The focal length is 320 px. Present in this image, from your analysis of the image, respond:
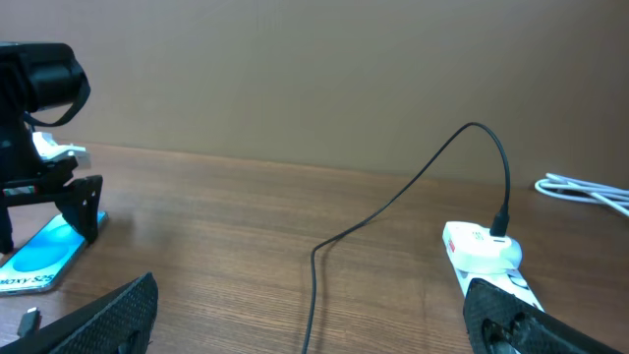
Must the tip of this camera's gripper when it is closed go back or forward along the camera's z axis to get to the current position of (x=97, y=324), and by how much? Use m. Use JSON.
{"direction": "back", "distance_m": 0.026}

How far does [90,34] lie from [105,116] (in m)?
0.163

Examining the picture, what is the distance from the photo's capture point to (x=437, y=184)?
1.925 ft

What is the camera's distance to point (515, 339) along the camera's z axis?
72 millimetres

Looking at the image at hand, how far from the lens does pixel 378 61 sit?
0.541 metres

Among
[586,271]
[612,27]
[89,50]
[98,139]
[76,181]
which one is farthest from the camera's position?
[98,139]

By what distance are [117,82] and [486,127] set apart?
715 mm

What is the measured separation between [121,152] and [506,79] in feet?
2.445

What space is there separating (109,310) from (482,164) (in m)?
0.634

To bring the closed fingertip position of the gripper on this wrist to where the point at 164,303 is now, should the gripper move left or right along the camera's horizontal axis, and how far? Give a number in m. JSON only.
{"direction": "left", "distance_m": 0.146}

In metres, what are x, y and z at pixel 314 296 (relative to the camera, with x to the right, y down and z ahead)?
(0.004, 0.126, 0.333)

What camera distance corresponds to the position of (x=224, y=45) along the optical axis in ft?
1.884

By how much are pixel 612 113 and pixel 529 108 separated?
4.92 inches

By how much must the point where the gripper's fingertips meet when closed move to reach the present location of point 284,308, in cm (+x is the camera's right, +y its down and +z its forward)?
(-2.7, 9.7, 22.3)

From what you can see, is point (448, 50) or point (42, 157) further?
point (448, 50)

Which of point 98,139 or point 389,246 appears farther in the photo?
point 98,139

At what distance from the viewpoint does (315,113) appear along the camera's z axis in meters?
0.600

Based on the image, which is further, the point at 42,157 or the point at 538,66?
the point at 538,66

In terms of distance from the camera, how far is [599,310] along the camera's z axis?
0.333m

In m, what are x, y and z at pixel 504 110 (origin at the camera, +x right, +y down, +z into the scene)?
(0.331, -0.112, 0.541)

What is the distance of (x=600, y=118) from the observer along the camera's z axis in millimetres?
520

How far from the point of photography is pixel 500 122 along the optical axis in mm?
550

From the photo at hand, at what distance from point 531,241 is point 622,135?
27.9 centimetres

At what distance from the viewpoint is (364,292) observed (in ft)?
1.120

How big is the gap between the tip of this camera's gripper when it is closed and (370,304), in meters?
0.260

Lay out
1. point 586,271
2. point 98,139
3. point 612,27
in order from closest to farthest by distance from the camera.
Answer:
point 586,271
point 612,27
point 98,139

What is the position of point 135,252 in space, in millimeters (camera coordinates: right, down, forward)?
(-214, 92, 384)
